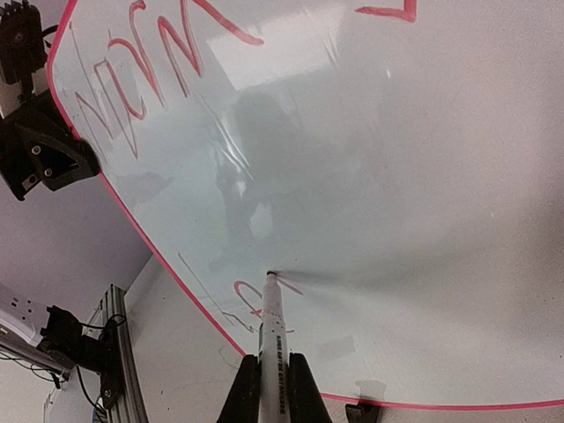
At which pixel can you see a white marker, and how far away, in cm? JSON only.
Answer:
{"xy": [272, 339], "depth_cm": 10.4}

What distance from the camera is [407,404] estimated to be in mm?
164

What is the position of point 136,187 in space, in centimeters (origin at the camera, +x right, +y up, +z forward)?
(-7.7, 1.4, 15.7)

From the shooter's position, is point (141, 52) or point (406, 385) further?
point (406, 385)

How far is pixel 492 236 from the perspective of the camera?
0.260 feet

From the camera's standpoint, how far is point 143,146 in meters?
0.134

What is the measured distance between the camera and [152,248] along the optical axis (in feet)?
0.625

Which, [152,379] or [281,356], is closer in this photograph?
[281,356]

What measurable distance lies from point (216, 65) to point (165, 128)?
4.1 centimetres

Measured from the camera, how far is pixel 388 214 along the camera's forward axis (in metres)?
0.095

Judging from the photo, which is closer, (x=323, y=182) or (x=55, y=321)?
(x=323, y=182)

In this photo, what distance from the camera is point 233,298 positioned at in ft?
0.576

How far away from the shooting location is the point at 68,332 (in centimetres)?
40.6

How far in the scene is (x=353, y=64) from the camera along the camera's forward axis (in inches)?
2.85

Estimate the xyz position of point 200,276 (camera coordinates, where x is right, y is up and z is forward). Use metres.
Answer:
(-0.046, -0.039, 0.179)

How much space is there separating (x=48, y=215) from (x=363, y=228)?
646 mm

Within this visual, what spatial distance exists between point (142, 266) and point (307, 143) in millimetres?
659

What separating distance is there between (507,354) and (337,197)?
0.112 m
